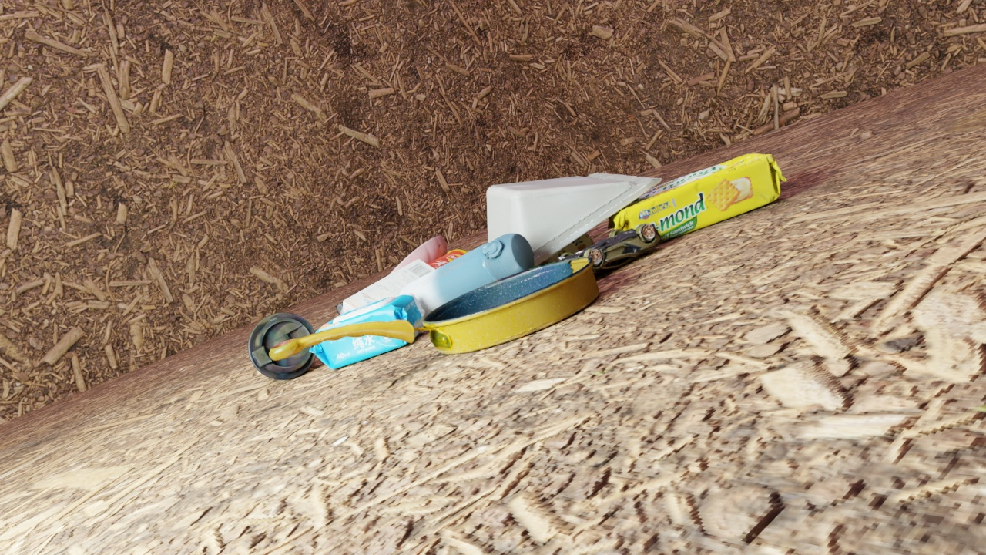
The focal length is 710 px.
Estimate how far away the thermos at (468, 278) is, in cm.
95.1
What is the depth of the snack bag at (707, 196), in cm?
100.3
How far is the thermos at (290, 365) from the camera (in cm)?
101.1
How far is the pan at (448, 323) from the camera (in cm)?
74.0
